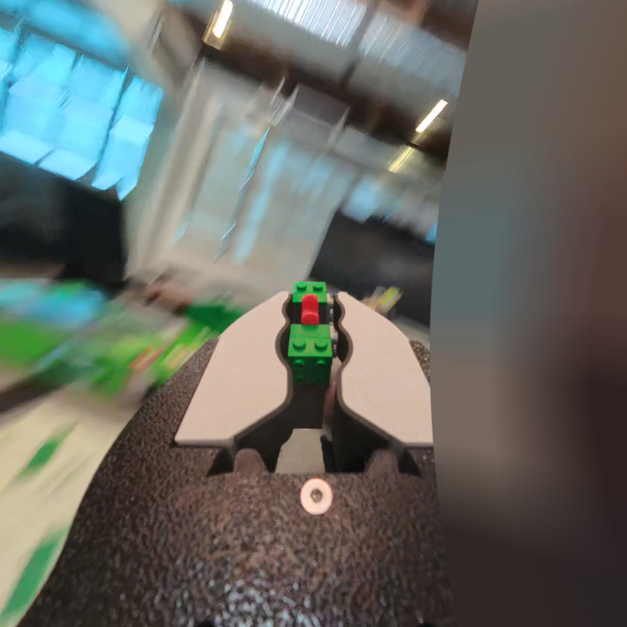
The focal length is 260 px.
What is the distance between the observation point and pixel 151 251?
3962mm

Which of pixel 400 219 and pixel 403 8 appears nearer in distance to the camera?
pixel 403 8

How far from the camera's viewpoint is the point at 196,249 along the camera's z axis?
13.695ft

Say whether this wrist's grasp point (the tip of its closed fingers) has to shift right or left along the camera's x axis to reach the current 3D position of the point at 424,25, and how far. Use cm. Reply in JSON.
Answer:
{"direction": "right", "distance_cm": 84.3}

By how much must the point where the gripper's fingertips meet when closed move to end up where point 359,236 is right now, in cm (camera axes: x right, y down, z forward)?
(50.5, -82.7, 272.9)

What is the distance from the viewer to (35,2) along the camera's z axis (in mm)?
3001

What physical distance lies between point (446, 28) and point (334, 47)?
0.960 meters

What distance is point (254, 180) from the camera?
408.7 centimetres

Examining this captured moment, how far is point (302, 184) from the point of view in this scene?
4103 millimetres

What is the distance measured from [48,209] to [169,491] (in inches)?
148.92

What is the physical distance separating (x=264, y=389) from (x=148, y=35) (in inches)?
168.62

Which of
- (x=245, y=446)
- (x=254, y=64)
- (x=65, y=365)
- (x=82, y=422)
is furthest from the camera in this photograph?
(x=254, y=64)

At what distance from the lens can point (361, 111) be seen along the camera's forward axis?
318.1 centimetres

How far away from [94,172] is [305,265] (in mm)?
3234

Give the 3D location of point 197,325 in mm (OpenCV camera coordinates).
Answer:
(-263, 26, 598)

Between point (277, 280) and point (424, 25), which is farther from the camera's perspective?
point (277, 280)

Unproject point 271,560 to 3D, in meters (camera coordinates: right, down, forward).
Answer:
(-0.007, 0.039, 0.042)

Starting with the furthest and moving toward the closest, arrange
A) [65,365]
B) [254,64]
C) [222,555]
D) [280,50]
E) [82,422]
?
[254,64]
[280,50]
[65,365]
[82,422]
[222,555]

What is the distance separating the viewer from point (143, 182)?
3.682 metres

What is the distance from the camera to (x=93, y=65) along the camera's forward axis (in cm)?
353.9

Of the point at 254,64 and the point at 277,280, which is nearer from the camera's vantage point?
the point at 254,64

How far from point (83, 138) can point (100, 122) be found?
327mm

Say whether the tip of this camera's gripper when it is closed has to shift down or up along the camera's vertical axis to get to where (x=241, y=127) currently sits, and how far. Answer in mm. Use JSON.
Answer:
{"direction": "up", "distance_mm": 2790}

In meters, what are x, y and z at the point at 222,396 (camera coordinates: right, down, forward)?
(-0.025, 0.023, 0.073)

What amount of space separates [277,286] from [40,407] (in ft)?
13.077

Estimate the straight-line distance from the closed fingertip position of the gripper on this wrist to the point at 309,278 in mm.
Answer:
2809

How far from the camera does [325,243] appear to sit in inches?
112.63
